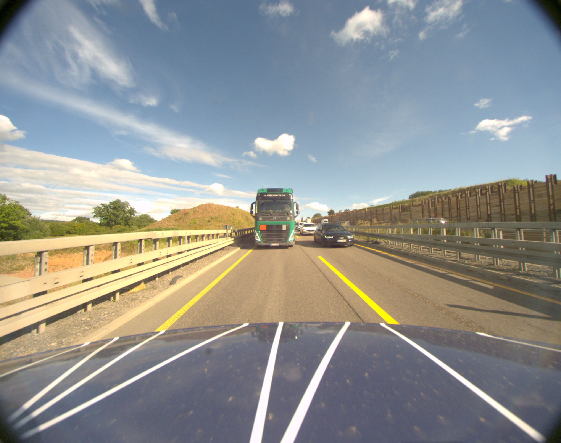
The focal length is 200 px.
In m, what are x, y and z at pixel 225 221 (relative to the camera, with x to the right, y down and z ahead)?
(-21.56, -0.94, 75.33)

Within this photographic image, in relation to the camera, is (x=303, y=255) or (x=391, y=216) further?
(x=391, y=216)

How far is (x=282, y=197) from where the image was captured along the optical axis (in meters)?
11.5

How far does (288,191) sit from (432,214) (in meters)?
27.3

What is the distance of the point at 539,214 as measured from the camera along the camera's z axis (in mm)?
17082

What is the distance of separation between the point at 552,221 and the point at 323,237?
2030cm

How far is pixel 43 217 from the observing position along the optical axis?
6914 cm

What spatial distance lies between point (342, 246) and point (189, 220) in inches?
2767

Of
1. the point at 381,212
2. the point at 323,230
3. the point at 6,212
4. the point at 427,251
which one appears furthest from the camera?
the point at 6,212

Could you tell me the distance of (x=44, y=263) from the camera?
2.66 m

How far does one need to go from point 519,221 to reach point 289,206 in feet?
73.4

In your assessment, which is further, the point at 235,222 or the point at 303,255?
the point at 235,222

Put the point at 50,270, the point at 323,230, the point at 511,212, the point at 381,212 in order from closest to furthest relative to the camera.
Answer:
1. the point at 323,230
2. the point at 511,212
3. the point at 50,270
4. the point at 381,212

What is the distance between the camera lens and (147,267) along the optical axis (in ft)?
15.1

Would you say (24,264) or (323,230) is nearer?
(24,264)

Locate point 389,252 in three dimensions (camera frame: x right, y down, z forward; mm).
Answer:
(5533, 1470, 10068)

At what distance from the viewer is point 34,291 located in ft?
8.14

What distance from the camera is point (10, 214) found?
5853 centimetres

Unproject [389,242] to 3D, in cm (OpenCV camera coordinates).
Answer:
(648, 114, 1185)

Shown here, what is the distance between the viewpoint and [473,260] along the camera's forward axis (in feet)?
23.0

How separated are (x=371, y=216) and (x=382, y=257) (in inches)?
1740

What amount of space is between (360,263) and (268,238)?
17.6 feet

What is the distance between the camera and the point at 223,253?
34.8 feet
